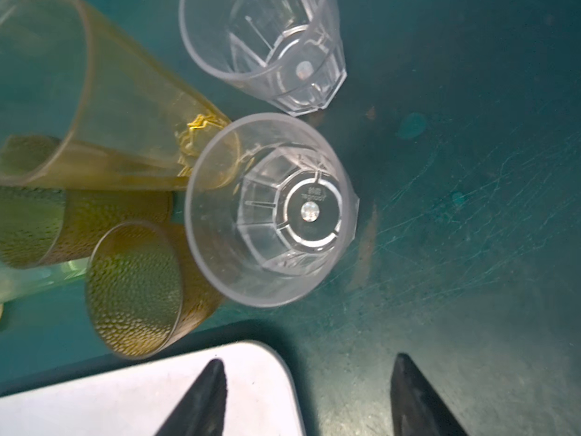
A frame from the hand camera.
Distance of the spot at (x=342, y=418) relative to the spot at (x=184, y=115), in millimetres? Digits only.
208

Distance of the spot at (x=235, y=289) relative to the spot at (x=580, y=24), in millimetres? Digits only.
241

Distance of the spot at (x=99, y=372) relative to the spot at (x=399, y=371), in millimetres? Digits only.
306

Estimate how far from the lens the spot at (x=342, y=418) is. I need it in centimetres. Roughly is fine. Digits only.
22

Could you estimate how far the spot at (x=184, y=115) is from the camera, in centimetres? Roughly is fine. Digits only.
18

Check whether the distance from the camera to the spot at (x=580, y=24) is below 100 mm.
no

